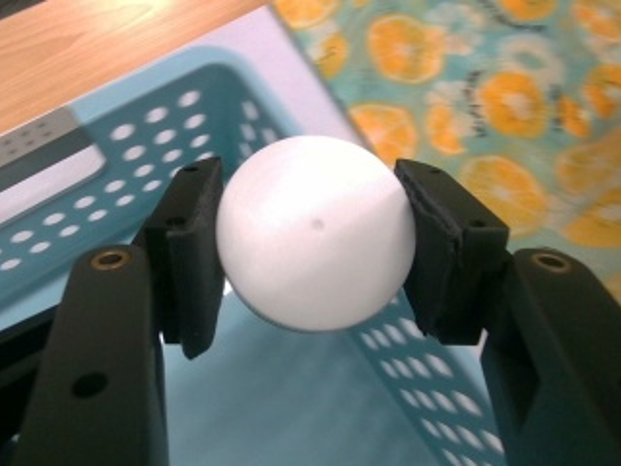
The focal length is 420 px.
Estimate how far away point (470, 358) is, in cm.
13.4
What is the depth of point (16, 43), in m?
0.279
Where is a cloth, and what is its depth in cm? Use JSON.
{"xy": [526, 92], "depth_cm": 26.4}
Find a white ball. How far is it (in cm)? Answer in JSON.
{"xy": [317, 232], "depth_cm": 7.6}
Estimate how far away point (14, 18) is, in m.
0.286
